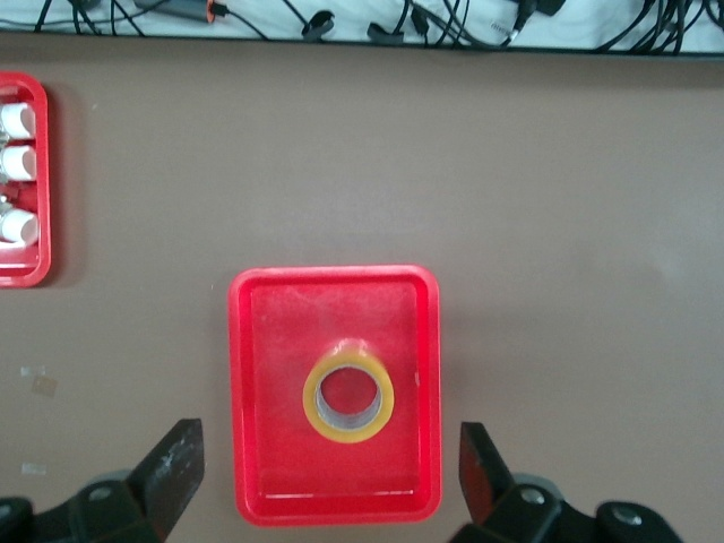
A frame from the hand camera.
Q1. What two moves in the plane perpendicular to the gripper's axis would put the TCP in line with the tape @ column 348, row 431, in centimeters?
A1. 0.5 left, then 17.7 down

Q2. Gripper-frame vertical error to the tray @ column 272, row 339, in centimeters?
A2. 7.6 down

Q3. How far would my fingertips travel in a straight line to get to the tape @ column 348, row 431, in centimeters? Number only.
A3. 39.7

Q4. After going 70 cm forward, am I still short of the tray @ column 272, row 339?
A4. No

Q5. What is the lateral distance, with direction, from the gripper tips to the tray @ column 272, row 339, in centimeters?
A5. 10.8 left

